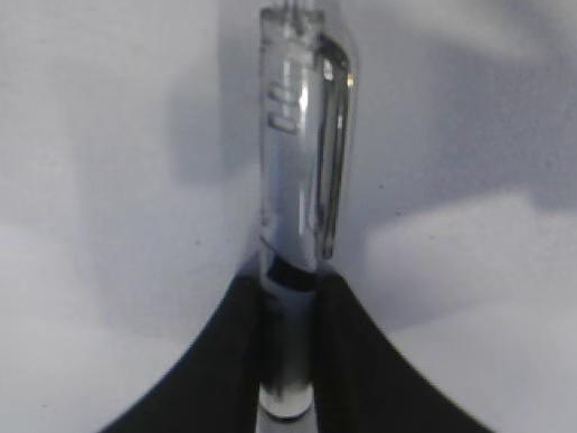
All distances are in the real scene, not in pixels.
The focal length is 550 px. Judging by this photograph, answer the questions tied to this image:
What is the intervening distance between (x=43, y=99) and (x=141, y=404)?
0.194 ft

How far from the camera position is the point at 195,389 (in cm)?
7.8

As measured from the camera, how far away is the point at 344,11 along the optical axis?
93 mm

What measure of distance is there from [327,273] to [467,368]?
41 millimetres

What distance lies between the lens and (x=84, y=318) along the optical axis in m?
0.123

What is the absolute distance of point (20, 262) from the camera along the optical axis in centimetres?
11.7

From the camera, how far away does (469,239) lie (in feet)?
0.370

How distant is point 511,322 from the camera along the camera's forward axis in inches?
4.80

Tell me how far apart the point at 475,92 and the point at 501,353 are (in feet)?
0.200

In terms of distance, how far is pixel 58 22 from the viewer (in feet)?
0.310

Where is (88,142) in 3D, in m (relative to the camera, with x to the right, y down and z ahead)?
(-0.038, -0.014, 0.104)

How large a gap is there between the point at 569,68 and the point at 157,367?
106mm

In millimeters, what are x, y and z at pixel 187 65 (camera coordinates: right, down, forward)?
(-18, -27, 97)

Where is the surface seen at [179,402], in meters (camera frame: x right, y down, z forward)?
(-0.014, 0.024, 0.075)

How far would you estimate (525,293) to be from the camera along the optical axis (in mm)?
118

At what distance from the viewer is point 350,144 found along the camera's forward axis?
0.103 metres

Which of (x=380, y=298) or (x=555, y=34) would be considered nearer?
(x=555, y=34)

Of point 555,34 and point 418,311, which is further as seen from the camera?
point 418,311

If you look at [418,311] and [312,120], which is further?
[418,311]

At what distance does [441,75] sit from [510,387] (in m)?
0.076

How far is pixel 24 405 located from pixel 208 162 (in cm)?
7.8
